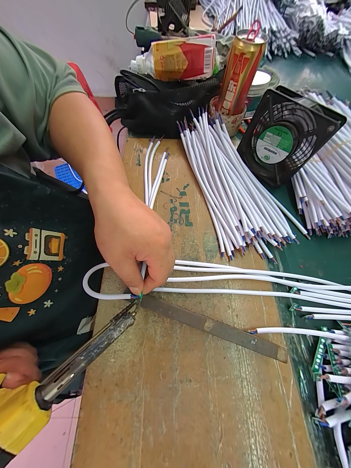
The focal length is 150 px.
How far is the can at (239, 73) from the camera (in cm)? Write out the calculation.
Endpoints: (257, 20), (227, 115)
Physical size ≈ 19.5 cm
Size in the image = √((257 - 227)² + (115 - 20)²) = 100 px
Distance from the camera = focal length × physical size / size in the image = 150 × 19.5 / 100 = 29.2 cm
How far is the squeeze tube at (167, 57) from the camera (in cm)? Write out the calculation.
Endpoints: (130, 64), (215, 55)
Physical size ≈ 19.8 cm
Size in the image = √((215 - 130)² + (64 - 55)²) = 85 px
Distance from the camera = focal length × physical size / size in the image = 150 × 19.8 / 85 = 34.9 cm
